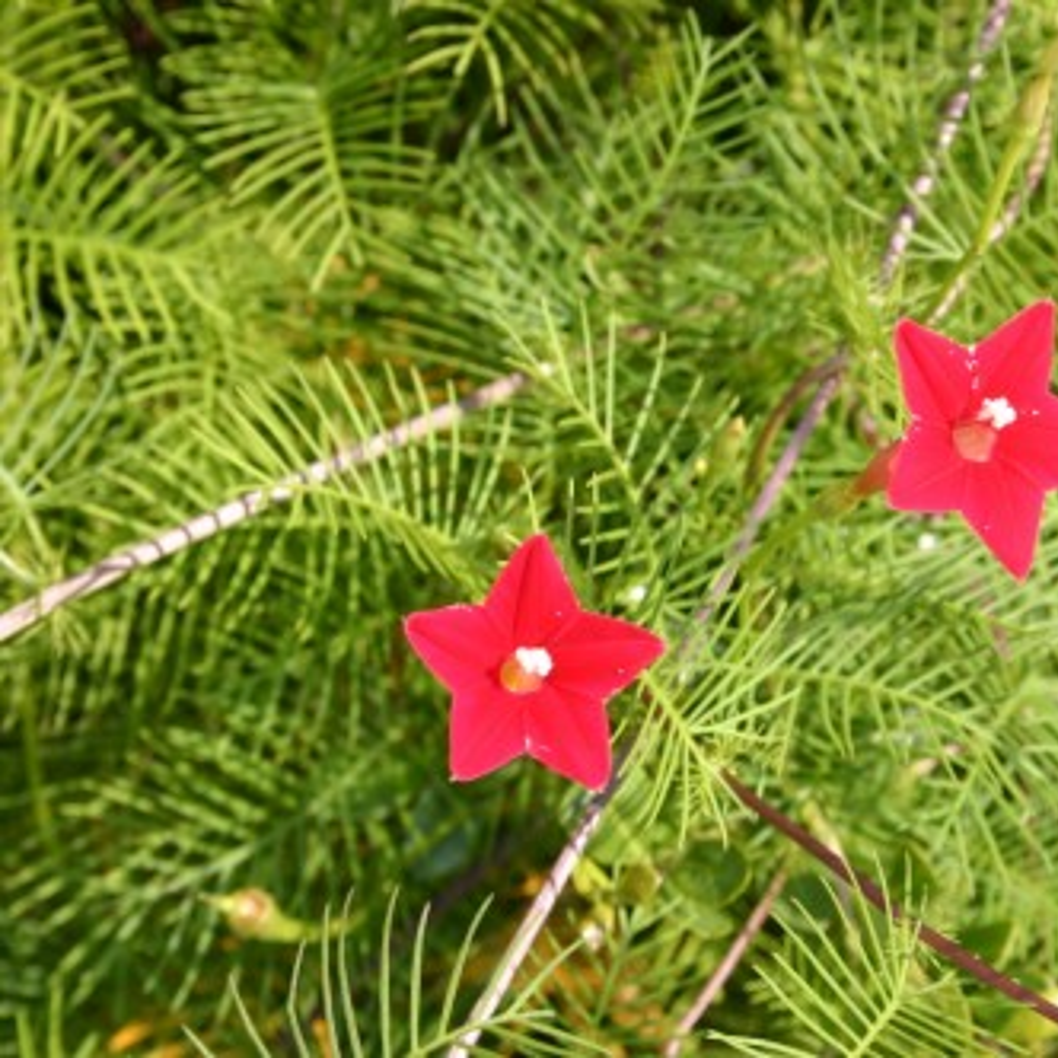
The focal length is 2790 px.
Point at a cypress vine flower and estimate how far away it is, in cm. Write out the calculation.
Pixel: (989, 431)
Edge pixels: (970, 345), (1024, 575)
Apparent span = √((1024 - 970)² + (575 - 345)²) = 236 px
True span ≈ 2.0 cm
Distance from the camera = focal length × true span / apparent span = 2790 × 2.0 / 236 = 23.6 cm
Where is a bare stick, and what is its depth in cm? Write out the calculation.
Pixel: (686, 658)
Edge pixels: (457, 1053), (833, 377)
Apparent span = √((833 - 457)² + (1053 - 377)²) = 774 px
True span ≈ 6.8 cm
Distance from the camera = focal length × true span / apparent span = 2790 × 6.8 / 774 = 24.5 cm
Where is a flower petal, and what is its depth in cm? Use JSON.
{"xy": [1056, 444], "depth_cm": 24.1}
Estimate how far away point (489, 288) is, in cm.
29.5
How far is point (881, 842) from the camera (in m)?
0.28
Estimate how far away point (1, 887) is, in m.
0.30
